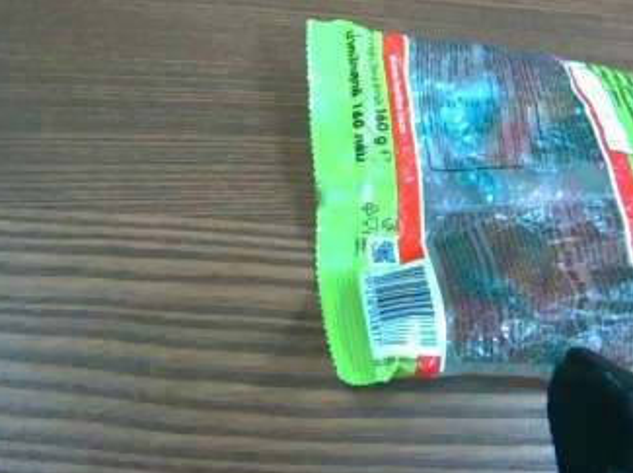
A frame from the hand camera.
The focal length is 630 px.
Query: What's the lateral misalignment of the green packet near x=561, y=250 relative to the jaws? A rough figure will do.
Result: 11 cm to the right
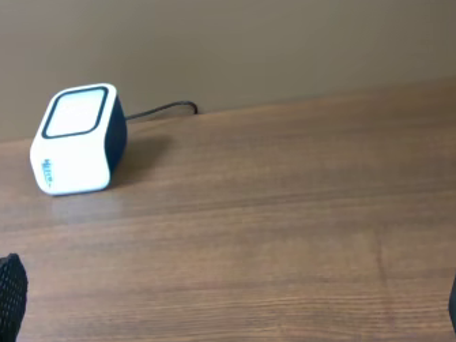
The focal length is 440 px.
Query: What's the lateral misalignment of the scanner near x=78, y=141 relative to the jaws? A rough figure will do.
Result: 18 cm to the left
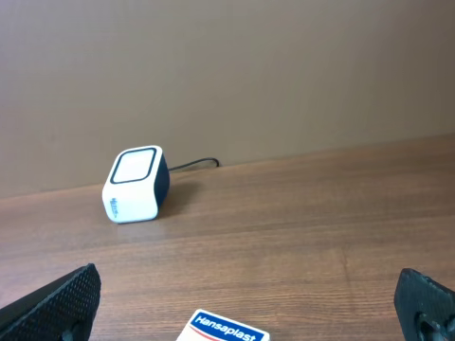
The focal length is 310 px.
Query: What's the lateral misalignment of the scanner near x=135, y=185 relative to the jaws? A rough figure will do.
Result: 18 cm to the left
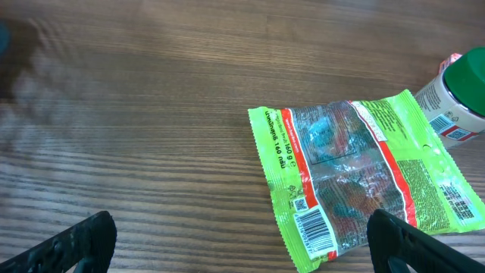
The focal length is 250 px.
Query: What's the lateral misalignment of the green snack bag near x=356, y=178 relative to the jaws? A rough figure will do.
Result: 9 cm to the right
